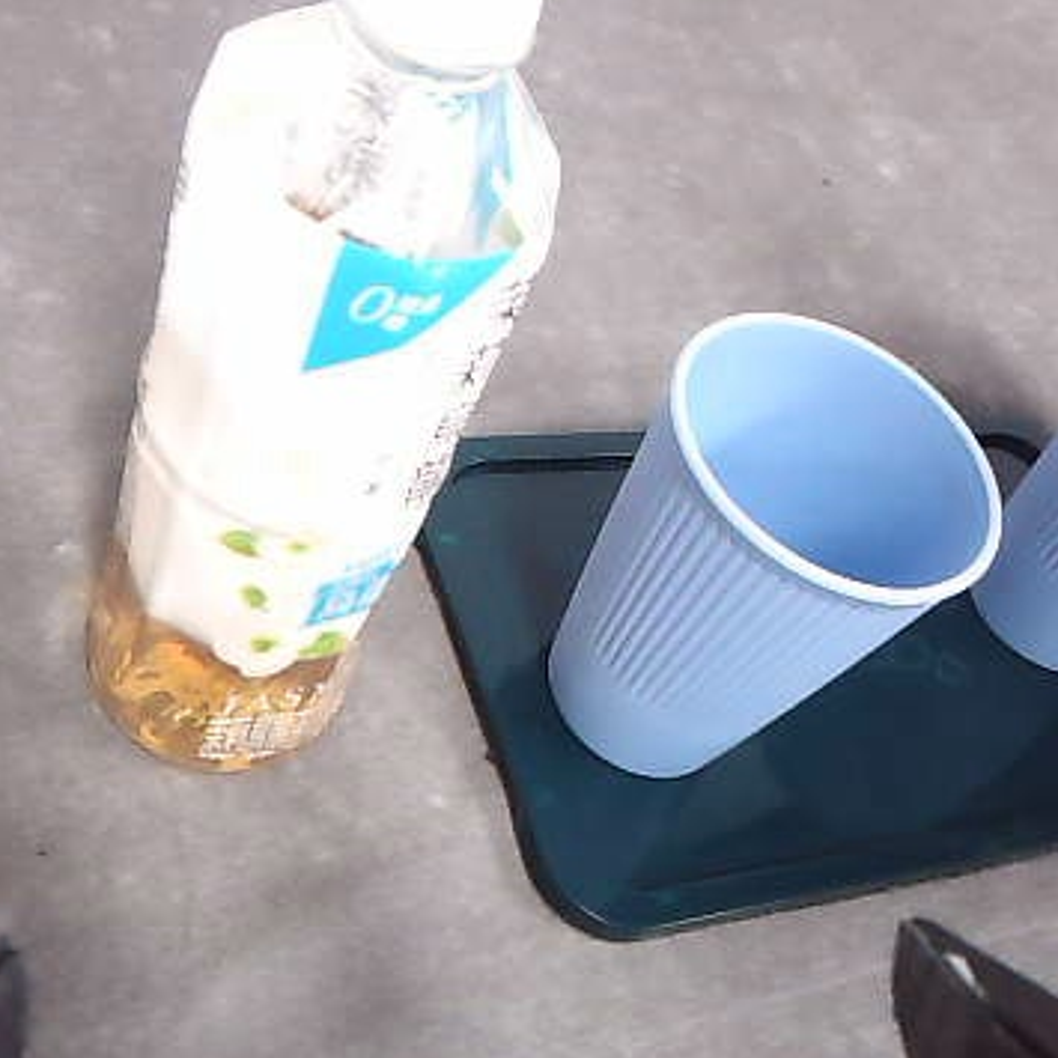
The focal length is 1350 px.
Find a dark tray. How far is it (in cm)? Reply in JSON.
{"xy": [949, 758], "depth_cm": 40.8}
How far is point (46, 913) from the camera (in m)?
0.307
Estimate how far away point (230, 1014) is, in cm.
30.8
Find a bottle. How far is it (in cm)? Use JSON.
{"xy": [371, 165], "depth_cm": 20.1}
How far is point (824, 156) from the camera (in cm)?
57.1
